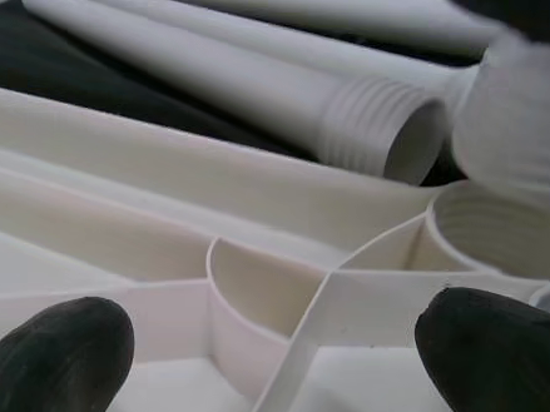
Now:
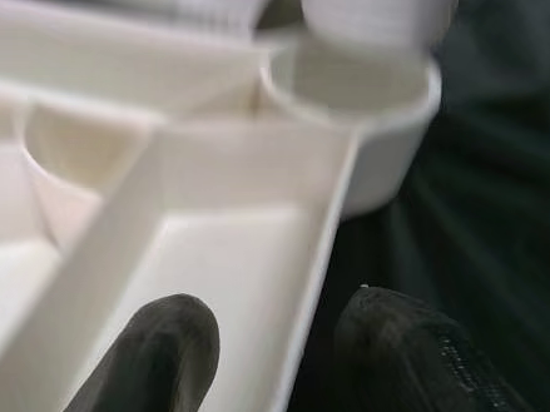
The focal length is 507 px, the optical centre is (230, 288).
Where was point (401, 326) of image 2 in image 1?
on the gripper
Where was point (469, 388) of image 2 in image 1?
on the gripper
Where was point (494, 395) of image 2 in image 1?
on the gripper
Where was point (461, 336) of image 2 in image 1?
on the gripper
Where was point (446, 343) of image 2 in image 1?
on the gripper
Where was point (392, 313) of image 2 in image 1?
on the gripper
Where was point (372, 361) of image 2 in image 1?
on the gripper
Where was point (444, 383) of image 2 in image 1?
on the gripper
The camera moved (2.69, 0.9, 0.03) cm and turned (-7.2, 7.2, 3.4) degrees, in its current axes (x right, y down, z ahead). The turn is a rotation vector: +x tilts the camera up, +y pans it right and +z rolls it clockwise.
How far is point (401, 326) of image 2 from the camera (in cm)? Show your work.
Same point in image 1: it moves with the camera, so can't triangulate
Depth ≈ 7.8 cm
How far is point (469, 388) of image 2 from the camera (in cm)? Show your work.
Same point in image 1: it moves with the camera, so can't triangulate
Depth ≈ 6.2 cm
